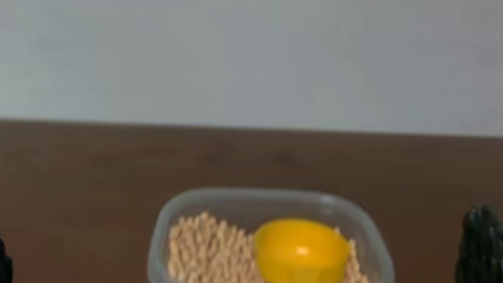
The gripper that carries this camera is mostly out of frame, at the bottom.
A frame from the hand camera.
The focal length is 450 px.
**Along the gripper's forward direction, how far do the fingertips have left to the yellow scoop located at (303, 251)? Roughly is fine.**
18 centimetres

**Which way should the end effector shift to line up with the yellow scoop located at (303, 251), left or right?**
right

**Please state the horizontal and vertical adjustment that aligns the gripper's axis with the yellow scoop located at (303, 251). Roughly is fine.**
right by 6 centimetres and down by 16 centimetres

